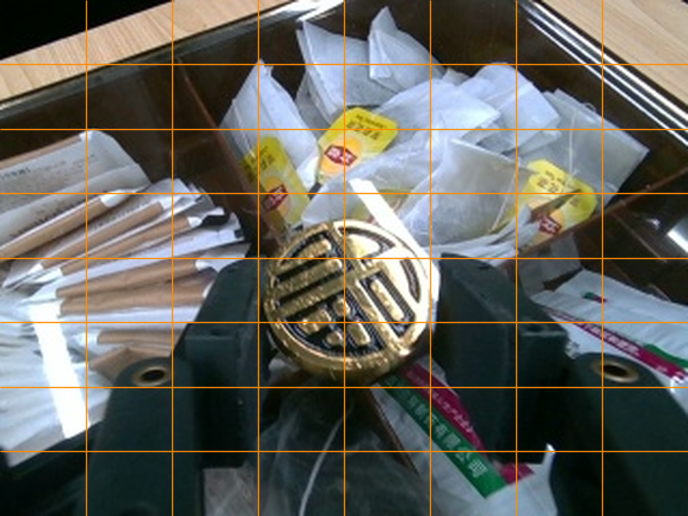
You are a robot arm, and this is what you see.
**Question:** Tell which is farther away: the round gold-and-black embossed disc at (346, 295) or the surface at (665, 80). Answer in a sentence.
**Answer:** Comparing the surface at (665, 80) and the round gold-and-black embossed disc at (346, 295), the more distant object is the surface at (665, 80).

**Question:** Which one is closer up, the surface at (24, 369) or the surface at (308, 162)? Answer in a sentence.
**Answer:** Between the surface at (24, 369) and the surface at (308, 162), the one that comes first in depth is the surface at (24, 369).

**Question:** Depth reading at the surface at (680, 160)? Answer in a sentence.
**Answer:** The z-distance from the camera to the surface at (680, 160) is 0.152 metres.

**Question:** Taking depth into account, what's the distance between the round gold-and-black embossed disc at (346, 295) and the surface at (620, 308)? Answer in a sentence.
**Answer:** The actual distance between the round gold-and-black embossed disc at (346, 295) and the surface at (620, 308) is close to 0.107 metres.

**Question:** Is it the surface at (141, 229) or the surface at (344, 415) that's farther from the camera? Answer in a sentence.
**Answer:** Checking the surface at (141, 229) against the surface at (344, 415), the farther from the camera turns out to be the surface at (141, 229).

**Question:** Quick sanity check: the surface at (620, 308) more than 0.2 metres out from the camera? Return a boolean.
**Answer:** false

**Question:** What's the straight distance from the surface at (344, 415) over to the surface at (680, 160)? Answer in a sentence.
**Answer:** The distance separating the surface at (344, 415) and the surface at (680, 160) is roughly 0.131 metres.

